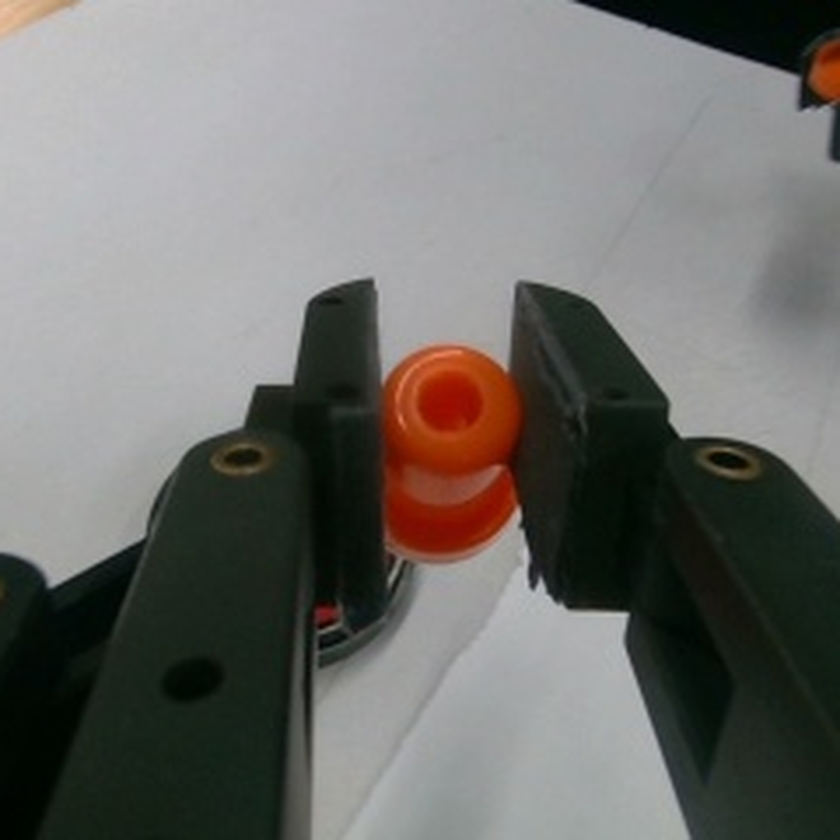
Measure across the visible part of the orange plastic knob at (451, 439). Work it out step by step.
Physical size ≈ 3.0 cm
Edge pixels: (451, 348), (451, 561)
Apparent size = 561 - 348 = 213 px
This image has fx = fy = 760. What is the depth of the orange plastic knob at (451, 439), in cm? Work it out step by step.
Distance from the camera = focal length · physical size / apparent size = 760 · 3.0 / 213 = 10.7 cm
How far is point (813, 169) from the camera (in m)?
0.354
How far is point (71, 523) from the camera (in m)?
0.203
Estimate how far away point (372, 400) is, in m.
0.081
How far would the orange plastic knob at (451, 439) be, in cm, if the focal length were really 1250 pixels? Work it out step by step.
Distance from the camera = focal length · physical size / apparent size = 1250 · 3.0 / 213 = 17.6 cm
